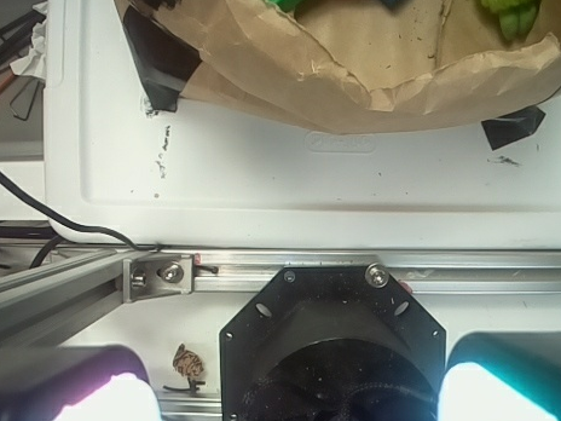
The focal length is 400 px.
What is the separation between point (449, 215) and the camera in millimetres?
269

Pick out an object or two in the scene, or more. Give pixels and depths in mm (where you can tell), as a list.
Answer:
- white lid (341,177): 274 mm
- metal rail (400,272)

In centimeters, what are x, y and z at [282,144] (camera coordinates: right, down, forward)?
(0.1, -4.5, 27.7)

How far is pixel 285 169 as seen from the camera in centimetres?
27.6

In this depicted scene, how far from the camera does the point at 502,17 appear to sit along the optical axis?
0.864ft

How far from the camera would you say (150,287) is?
25.1 centimetres

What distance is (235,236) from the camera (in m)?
0.274

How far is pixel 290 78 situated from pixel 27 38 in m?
0.246

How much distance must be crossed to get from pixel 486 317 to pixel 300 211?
0.486 feet

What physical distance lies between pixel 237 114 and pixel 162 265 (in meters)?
0.114

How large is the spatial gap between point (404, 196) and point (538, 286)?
0.112 meters

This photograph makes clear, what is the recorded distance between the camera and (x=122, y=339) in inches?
10.80

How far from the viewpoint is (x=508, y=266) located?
0.873 feet

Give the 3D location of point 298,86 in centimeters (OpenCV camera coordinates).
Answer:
(0.7, -5.0, 16.3)

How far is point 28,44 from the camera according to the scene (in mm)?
291
